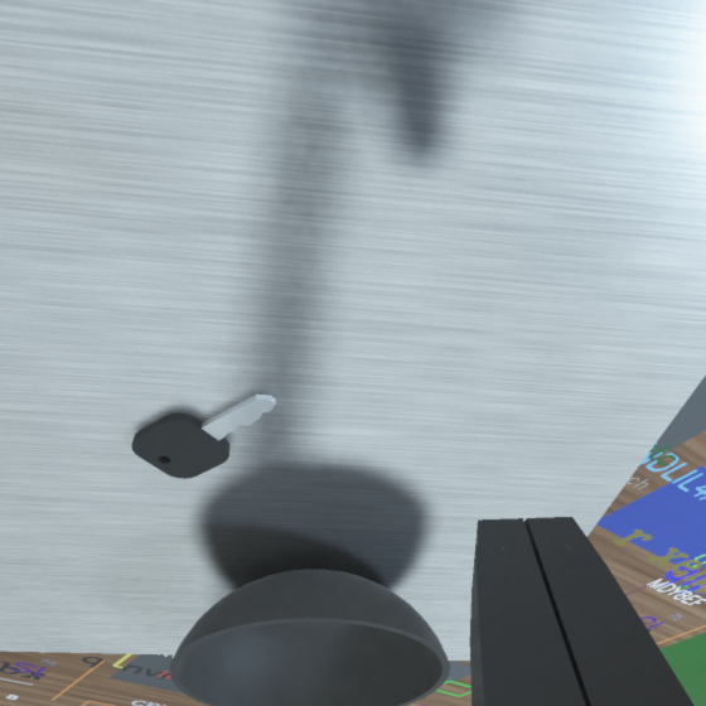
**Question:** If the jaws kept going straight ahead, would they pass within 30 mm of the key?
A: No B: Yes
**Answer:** A

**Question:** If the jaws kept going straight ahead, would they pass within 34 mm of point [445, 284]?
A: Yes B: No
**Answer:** A

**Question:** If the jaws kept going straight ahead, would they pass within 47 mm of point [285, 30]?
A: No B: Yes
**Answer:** A

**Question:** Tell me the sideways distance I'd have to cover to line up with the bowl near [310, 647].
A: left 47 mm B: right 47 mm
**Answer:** A

